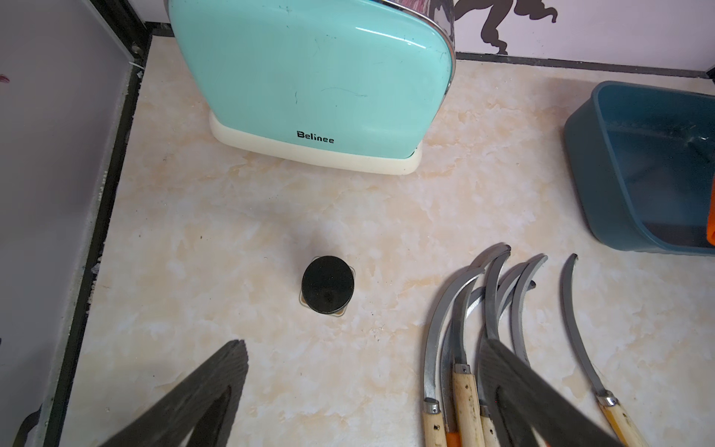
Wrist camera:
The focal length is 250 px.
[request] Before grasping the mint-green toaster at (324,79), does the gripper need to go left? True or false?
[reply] True.
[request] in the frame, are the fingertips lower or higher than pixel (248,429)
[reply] Higher.
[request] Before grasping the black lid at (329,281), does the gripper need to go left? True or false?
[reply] True.
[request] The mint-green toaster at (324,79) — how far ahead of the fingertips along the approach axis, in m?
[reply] 0.177 metres.
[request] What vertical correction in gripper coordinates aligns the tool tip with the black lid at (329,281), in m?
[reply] 0.046 metres down.
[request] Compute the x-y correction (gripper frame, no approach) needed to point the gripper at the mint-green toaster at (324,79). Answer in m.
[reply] 0.031 metres to the left, then 0.087 metres up.
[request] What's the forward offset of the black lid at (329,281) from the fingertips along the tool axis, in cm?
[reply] 9.2 centimetres.
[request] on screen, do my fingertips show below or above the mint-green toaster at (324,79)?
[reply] Below.
